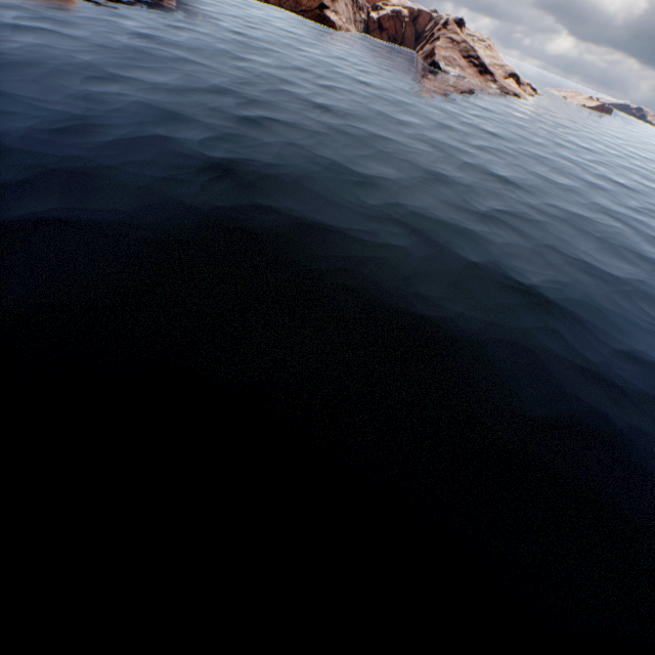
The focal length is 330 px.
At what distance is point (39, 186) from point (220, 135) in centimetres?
1183

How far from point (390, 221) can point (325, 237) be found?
5.39 metres

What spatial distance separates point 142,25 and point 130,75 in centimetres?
1899

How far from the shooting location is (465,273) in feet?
59.5

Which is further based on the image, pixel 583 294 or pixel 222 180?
pixel 583 294

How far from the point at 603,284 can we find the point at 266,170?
23.4m

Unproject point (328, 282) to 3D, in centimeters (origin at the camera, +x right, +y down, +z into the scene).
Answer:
(2, -197, 1448)

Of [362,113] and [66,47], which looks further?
[362,113]

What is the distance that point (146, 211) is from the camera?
1454 cm

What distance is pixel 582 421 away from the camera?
12.8m

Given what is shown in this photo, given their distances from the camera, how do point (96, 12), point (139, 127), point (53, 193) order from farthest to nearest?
point (96, 12)
point (139, 127)
point (53, 193)

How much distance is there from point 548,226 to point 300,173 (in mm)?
20582

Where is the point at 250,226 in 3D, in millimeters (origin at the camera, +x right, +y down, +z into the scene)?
(-3731, -4867, 15812)

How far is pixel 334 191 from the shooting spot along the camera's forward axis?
20.8 m

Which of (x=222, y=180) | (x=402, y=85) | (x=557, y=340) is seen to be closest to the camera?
(x=557, y=340)

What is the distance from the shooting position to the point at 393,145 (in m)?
30.6

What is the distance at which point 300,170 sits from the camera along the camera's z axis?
70.9ft

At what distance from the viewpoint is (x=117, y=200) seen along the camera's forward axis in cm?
1453

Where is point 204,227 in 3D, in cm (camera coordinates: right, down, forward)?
(-558, -451, 1481)

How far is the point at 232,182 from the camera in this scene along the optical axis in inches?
717

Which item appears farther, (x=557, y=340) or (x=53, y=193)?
(x=557, y=340)

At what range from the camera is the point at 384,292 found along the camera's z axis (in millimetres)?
15039

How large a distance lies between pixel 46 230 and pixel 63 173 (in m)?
4.48
